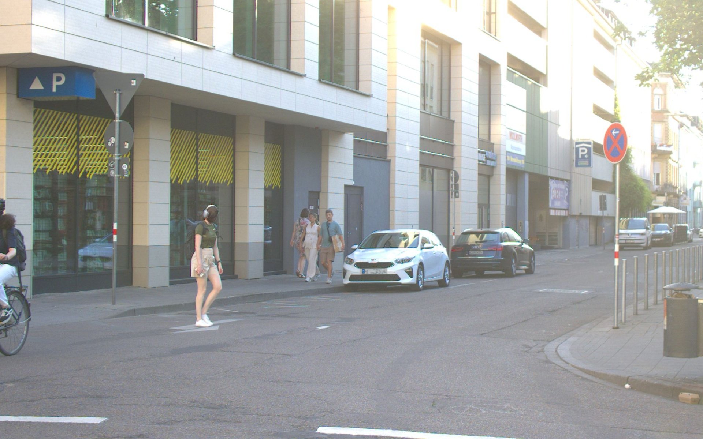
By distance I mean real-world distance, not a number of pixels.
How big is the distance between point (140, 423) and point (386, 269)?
19.1 meters

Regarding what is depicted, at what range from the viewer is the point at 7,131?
2050cm

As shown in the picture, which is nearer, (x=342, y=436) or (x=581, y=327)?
(x=342, y=436)

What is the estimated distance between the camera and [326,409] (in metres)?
10.4

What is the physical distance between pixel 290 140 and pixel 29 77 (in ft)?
40.0

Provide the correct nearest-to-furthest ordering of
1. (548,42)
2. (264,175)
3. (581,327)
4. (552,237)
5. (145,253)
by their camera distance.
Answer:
(581,327), (145,253), (264,175), (548,42), (552,237)

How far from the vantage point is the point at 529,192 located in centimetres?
6052

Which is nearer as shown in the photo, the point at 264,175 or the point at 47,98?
the point at 47,98

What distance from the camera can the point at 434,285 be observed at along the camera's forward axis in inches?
1134

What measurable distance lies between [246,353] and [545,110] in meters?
49.0

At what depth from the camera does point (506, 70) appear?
53.9 m

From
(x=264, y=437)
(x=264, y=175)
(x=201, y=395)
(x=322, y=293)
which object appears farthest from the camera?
(x=264, y=175)

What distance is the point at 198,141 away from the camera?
2732cm

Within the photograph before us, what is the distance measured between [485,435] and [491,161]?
42.2m

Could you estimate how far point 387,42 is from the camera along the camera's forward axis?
34.0 metres

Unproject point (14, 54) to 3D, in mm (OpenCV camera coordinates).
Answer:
(-5036, -2402, 18899)

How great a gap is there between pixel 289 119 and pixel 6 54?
1231 centimetres

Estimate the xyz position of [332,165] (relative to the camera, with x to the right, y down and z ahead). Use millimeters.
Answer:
(-453, -1350, 34125)

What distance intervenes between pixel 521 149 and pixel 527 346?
4083cm

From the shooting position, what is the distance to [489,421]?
9.97 metres

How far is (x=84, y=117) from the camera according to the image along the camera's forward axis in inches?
906

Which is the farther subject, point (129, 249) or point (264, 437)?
point (129, 249)

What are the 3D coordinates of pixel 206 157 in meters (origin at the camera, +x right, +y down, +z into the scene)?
(-3.15, -1.25, 27.70)
